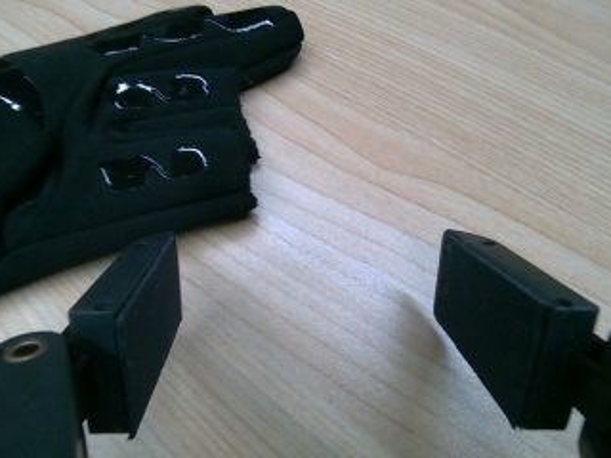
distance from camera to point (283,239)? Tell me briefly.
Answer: Looks like 12.3 cm.
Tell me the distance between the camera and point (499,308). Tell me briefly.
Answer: 7.5 cm, roughly.
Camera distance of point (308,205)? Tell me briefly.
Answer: About 13.0 cm from the camera.
